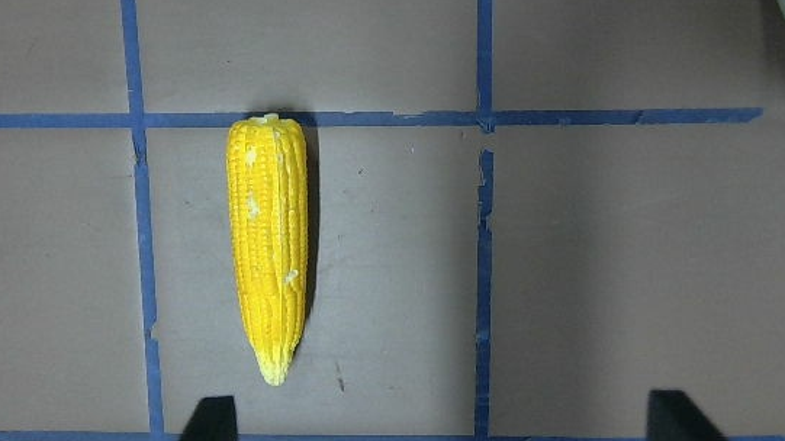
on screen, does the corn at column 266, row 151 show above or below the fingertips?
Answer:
above
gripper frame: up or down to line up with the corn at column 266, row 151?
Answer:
up
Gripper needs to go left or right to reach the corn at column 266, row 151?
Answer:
left
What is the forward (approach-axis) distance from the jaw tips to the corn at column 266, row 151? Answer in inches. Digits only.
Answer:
10.3
